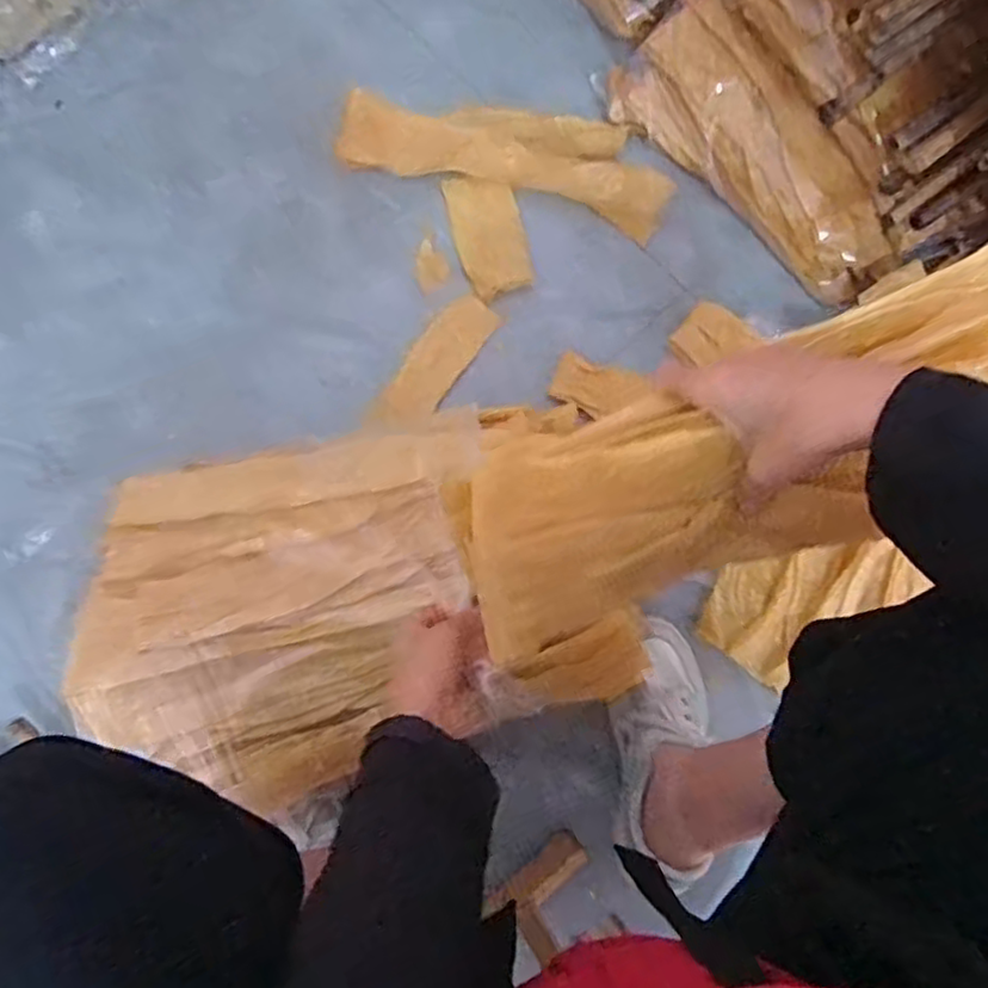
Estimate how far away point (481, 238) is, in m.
0.82
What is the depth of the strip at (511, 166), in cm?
81.5
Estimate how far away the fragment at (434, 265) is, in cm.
81.7
